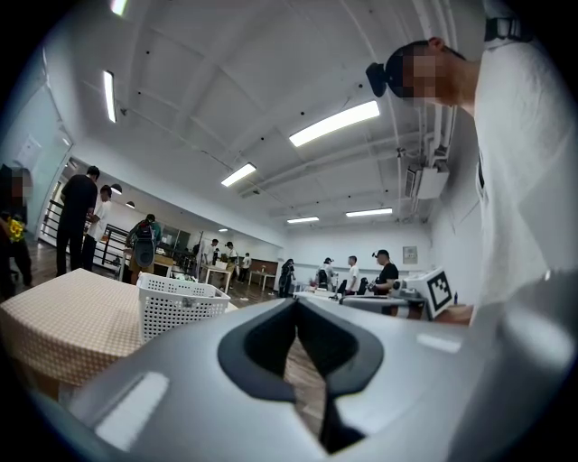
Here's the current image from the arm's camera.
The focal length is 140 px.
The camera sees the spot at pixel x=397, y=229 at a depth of three hundred sixty-five centimetres.
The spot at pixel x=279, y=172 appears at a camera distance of three hundred thirty-seven centimetres.
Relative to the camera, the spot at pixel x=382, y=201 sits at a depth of three hundred thirty-nine centimetres.
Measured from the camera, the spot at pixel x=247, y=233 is four hundred fifty-five centimetres away.
